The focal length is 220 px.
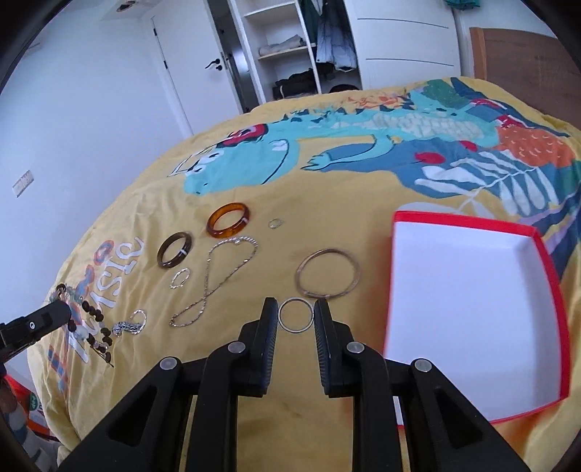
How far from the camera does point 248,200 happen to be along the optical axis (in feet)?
1.242

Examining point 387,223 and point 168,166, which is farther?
point 168,166

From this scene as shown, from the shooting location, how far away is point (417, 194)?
0.287 m

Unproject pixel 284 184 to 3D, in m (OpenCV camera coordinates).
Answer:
(-0.019, -0.111, 0.387)

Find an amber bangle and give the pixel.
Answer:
[228, 220]

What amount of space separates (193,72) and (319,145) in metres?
1.889

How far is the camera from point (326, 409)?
0.477 ft

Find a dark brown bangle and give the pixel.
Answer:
[175,250]

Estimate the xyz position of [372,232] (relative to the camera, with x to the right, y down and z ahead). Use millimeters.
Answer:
(94, -18, 263)

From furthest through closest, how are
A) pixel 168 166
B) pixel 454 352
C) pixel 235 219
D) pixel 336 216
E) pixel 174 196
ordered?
pixel 168 166, pixel 174 196, pixel 235 219, pixel 336 216, pixel 454 352

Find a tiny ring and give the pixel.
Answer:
[274, 223]

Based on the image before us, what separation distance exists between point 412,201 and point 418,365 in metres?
0.267

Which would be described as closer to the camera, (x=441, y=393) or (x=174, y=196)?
(x=441, y=393)

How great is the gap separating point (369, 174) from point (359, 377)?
0.334 meters

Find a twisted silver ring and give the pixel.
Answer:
[180,278]

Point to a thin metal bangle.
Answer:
[327, 272]

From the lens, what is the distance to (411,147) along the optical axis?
389mm

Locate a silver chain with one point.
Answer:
(214, 279)

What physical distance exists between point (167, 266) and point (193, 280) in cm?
7.7

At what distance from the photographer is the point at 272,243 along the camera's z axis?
30.0cm

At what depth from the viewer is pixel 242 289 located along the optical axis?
257 millimetres

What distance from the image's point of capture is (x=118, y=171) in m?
1.338

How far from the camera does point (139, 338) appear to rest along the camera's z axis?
9.06 inches
